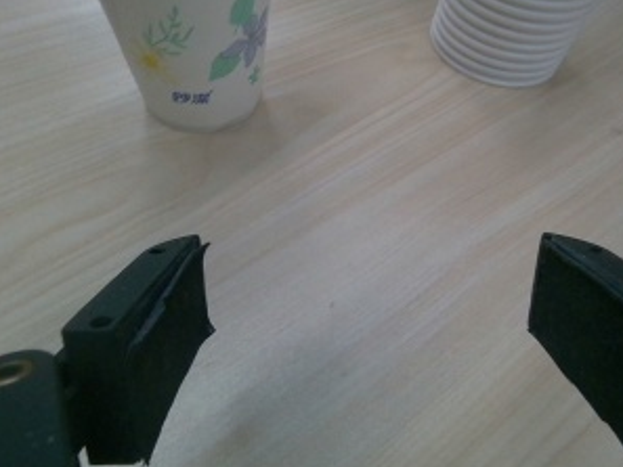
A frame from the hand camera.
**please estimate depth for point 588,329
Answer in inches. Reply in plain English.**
I'd say 3.1 inches.

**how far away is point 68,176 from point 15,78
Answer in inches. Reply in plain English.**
Straight line: 2.7 inches.

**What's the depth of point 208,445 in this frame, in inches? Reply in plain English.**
Roughly 5.3 inches.

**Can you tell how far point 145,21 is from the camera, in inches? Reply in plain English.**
About 6.0 inches.

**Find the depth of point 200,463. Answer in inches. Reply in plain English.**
About 5.2 inches from the camera.

